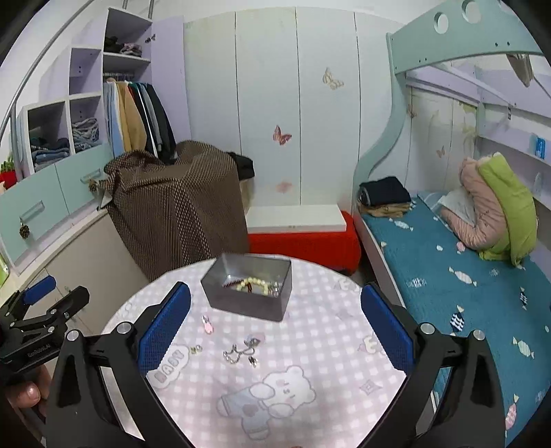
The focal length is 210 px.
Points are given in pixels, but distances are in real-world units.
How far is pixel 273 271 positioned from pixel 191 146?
106.0 cm

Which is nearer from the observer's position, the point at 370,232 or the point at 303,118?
the point at 370,232

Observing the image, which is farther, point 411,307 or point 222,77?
point 222,77

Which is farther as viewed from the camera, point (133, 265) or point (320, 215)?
point (320, 215)

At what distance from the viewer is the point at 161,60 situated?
963mm

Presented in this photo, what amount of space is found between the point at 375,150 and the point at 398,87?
495 mm

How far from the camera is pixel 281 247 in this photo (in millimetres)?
1275

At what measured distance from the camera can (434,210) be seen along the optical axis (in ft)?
3.839

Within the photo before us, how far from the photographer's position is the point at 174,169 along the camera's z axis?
0.849m

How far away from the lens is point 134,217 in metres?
0.786

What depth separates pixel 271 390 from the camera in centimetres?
22.9

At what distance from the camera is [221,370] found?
25.7 cm

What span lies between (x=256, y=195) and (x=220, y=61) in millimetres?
993

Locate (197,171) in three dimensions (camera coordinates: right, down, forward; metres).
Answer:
(-0.315, -0.214, 0.805)

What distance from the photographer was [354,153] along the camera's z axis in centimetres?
130.1

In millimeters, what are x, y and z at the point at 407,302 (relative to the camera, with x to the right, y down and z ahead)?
(495, 290, 648)

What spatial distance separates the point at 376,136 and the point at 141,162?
144.8 cm

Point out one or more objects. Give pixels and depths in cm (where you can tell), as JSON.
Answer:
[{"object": "pale bead bracelet", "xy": [255, 284]}, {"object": "pink checked cloth", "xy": [310, 362], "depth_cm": 26.5}, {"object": "red bench", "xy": [303, 245], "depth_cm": 125.5}, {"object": "tiny earring", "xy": [195, 350], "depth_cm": 28.8}, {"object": "small pink charm", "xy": [207, 325], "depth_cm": 32.8}, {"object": "teal blanket", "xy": [465, 293]}]
